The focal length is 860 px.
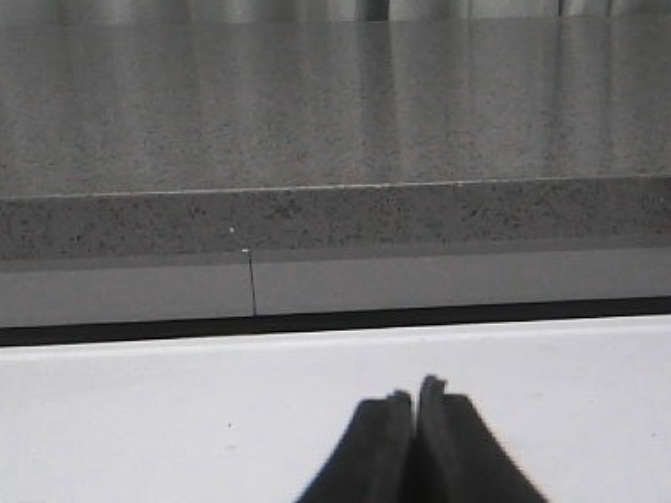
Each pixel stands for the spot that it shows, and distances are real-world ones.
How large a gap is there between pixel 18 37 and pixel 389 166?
663mm

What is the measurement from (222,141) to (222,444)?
23.5cm

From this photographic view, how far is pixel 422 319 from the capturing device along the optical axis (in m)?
0.553

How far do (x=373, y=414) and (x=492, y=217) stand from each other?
40.1 centimetres

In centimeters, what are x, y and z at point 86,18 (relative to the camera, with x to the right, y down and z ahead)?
(-31.1, -29.3, 112.5)

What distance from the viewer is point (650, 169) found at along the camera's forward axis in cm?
50.1

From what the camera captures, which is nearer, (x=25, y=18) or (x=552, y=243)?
(x=552, y=243)

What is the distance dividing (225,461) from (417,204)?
181 millimetres

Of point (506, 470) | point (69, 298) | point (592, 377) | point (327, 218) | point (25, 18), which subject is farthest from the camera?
point (25, 18)

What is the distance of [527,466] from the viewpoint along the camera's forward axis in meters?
0.410

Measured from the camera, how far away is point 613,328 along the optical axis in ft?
1.723

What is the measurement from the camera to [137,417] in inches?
18.52

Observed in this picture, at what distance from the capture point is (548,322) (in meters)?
0.535

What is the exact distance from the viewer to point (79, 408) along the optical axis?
19.01 inches

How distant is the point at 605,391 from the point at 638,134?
0.652 ft

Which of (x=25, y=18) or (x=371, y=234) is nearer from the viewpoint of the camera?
(x=371, y=234)

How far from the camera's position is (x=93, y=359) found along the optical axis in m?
0.531

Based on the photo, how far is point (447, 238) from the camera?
513 millimetres

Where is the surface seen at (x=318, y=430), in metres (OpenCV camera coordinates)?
(-0.008, 0.093, 0.450)

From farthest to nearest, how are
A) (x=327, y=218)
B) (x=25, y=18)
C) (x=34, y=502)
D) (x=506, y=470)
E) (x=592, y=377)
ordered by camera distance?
1. (x=25, y=18)
2. (x=327, y=218)
3. (x=592, y=377)
4. (x=34, y=502)
5. (x=506, y=470)

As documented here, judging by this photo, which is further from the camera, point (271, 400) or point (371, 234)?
point (371, 234)

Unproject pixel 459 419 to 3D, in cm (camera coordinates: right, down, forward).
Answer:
(1.6, 2.2, 11.2)

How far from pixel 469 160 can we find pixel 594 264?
0.102m
